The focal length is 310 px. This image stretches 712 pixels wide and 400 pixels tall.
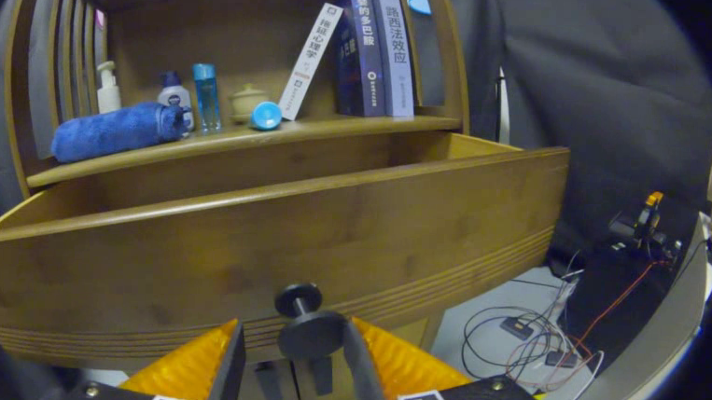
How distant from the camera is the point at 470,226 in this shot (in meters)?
0.20

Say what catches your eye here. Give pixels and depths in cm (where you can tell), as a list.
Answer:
- white book (311, 60): 44.0 cm
- countertop (334, 130): 31.5 cm
- cabinet (242, 29): 52.0 cm
- rolled blue towel (115, 131): 25.9 cm
- clear blue bottle (207, 96)
- small pale lidded pot (249, 102)

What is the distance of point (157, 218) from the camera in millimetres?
110

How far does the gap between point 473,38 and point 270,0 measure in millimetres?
712

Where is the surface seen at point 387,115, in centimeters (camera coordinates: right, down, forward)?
(5.2, -14.8, 45.1)

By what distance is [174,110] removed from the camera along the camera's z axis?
1.019 ft

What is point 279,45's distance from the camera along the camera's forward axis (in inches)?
22.22

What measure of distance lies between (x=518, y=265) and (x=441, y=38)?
0.34 metres

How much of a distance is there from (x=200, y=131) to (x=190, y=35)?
26.5cm

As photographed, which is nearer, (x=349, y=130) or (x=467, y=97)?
(x=349, y=130)

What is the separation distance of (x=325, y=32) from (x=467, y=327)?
0.97 m

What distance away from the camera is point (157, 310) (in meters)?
0.12

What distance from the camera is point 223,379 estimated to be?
8.2cm

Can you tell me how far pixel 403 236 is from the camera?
0.17 m

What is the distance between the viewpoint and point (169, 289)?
124mm

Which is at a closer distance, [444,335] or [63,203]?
[63,203]

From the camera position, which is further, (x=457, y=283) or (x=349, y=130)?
(x=349, y=130)

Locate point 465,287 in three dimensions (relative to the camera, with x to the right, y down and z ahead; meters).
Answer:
(0.089, 0.077, 0.223)
